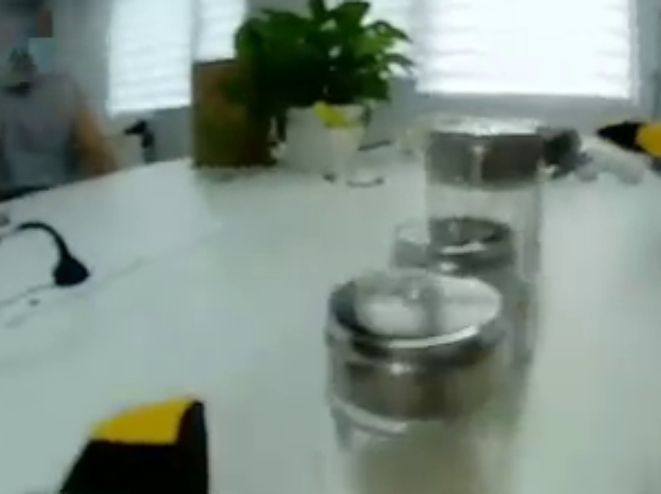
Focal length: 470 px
measured depth of the spot at (304, 202) (centimeters)	65
the spot at (449, 402) distance to camera (centimeters)	9
distance to the spot at (588, 169) minus distance to the spot at (582, 326) (centimeters)	45
the spot at (207, 242) to the spot at (174, 264) depth separation (centimeters)	7
